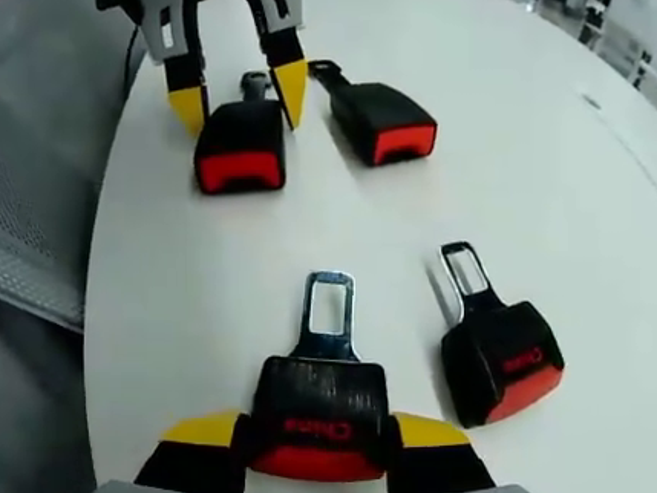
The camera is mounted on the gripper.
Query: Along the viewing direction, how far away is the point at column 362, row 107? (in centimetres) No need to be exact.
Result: Approximately 20cm.
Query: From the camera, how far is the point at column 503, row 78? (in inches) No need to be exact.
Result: It's about 13in away.
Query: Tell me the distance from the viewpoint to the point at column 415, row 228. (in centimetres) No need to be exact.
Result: Around 19cm.
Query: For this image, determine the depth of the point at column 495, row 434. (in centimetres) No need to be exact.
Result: Roughly 12cm.
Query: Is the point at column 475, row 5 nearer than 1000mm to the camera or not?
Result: Yep
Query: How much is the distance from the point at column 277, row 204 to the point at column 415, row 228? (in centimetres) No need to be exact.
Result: Approximately 8cm.
